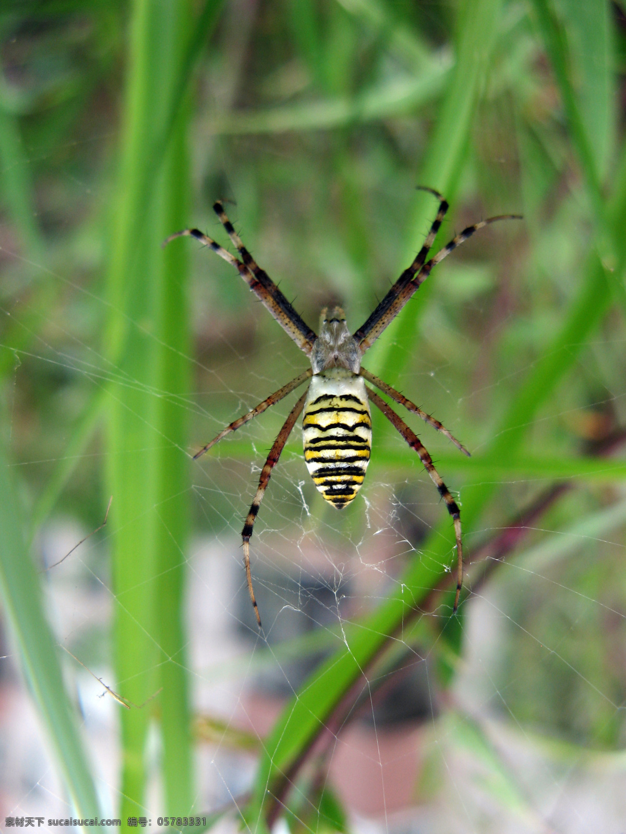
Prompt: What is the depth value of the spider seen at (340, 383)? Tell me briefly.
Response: 0.055 m from the camera.

